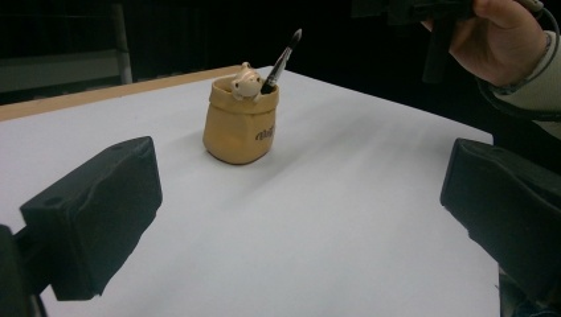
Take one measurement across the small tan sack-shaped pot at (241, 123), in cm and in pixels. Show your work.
Real size ≈ 7.4 cm
Edges: (207, 116), (274, 127)
Size in pixels = √((274 − 207)² + (127 − 116)²) = 68 px
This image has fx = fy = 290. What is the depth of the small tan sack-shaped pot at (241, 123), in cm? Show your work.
Depth = focal length × real size ÷ size in pixels = 290 × 7.4 ÷ 68 = 31.6 cm
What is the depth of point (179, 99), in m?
0.47
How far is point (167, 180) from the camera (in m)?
0.28
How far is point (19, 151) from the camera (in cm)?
28.9
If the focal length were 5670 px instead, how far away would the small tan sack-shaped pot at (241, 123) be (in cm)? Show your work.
Depth = focal length × real size ÷ size in pixels = 5670 × 7.4 ÷ 68 = 617.0 cm
